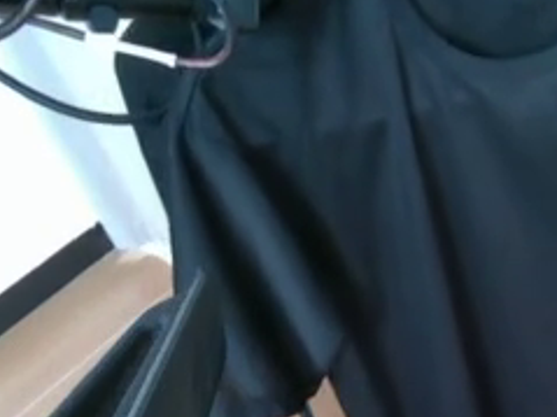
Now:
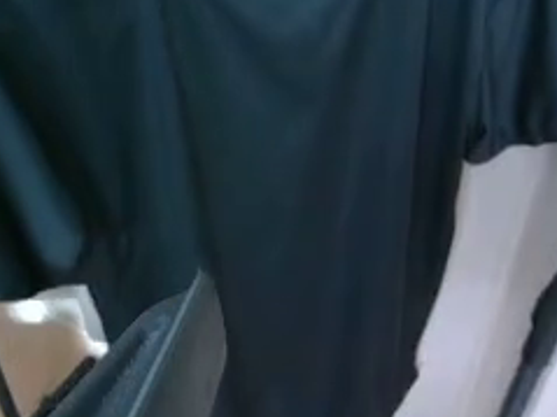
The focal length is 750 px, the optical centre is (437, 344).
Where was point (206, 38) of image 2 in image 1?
[451, 127]
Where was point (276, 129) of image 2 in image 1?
[524, 201]
